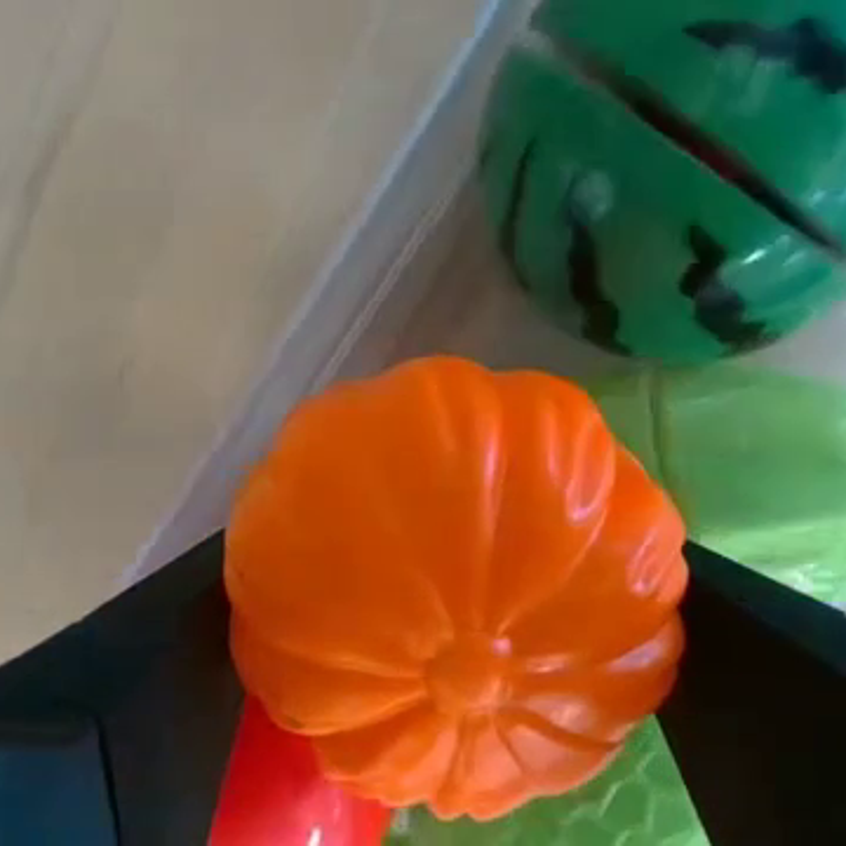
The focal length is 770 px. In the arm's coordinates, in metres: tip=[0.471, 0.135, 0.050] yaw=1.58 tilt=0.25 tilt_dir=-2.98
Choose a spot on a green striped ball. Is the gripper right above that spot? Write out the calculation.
Green striped ball: at (715, 163)
Going straight down, the gripper lands at: (448, 558)
Error right in the picture ≈ 0.032 m
Error up in the picture ≈ 0.054 m
Picture right, in the arm's axes = (cos(yaw), sin(yaw)) = (cos(1.58), sin(1.58)) = (-0.009, 1.000)
Picture up, in the arm's axes = (-sin(yaw), cos(yaw)) = (-1.000, -0.009)
Move = error right · picture right + error up · picture up = 0.032 · (-0.009, 1.000) + 0.054 · (-1.000, -0.009) = (-0.054, 0.032) m
Goal = tip + move = (0.471, 0.135) + (-0.054, 0.032) = (0.417, 0.167) m
Distance to move = √((-0.054)² + 0.032²) = 0.063 m
Lined up (within 0.02 m)? 0.063 ≥ 0.02, so no
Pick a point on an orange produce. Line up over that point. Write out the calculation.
Orange produce: at (450, 576)
Going straight down, the gripper lands at: (448, 558)
Error right in the picture ≈ -0.003 m
Error up in the picture ≈ 0.008 m (measured parallel to the ground, though from here the point appears below the landing spot)
Picture right, in the arm's axes = (cos(yaw), sin(yaw)) = (cos(1.58), sin(1.58)) = (-0.009, 1.000)
Picture up, in the arm's axes = (-sin(yaw), cos(yaw)) = (-1.000, -0.009)
Move = error right · picture right + error up · picture up = -0.003 · (-0.009, 1.000) + 0.008 · (-1.000, -0.009) = (-0.008, -0.003) m
Goal = tip + move = (0.471, 0.135) + (-0.008, -0.003) = (0.463, 0.132) m
Distance to move = √((-0.008)² + (-0.003)²) = 0.009 m
Already lined up (within 0.02 m)? 0.009 < 0.02, so yes
